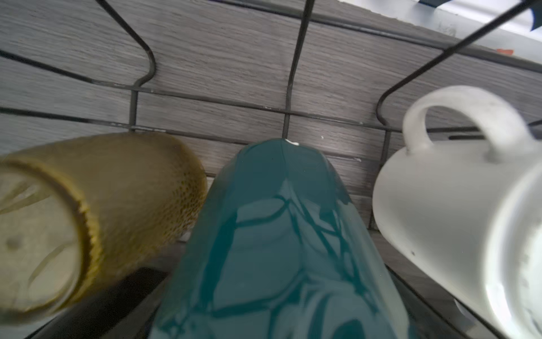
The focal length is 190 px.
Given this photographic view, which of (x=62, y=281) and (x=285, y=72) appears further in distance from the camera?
(x=285, y=72)

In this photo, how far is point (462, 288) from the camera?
8.8 cm

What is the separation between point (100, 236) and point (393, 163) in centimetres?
16.7

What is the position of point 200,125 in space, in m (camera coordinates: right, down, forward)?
(-0.062, -0.029, 0.155)

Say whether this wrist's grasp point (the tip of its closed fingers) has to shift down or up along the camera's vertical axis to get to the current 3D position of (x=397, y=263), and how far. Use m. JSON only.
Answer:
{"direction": "down", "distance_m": 0.033}

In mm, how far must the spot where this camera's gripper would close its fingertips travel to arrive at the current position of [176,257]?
96

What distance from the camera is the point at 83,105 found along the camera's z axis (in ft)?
0.48

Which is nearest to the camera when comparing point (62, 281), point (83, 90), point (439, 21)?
point (62, 281)

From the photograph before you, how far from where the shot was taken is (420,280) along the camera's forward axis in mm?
169

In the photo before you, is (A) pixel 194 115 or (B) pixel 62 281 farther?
(A) pixel 194 115

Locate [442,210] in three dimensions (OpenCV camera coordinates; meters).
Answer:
(0.084, 0.022, 0.095)

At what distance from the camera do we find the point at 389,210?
13.4cm

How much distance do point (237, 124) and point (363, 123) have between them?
0.357 ft

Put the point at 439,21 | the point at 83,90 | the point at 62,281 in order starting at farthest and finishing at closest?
1. the point at 439,21
2. the point at 83,90
3. the point at 62,281

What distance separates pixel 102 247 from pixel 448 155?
0.16 meters

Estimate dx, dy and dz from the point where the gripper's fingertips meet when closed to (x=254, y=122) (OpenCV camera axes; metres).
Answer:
(-0.018, -0.082, 0.063)

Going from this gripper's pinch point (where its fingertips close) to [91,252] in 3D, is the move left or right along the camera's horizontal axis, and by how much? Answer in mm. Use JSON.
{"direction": "left", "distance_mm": 58}

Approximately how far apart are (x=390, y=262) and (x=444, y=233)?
92 mm

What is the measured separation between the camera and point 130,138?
0.09 metres

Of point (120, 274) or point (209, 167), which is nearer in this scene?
point (120, 274)

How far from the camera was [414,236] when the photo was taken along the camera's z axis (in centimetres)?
11.3

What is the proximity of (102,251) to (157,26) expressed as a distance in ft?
0.52

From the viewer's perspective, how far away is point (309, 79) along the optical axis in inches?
6.29

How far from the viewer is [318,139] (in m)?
0.16

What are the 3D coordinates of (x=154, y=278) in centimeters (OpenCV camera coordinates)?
(-9.0, 8.0, 14.0)

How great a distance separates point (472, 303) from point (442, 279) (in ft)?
0.05

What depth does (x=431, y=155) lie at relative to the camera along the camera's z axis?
4.50 inches
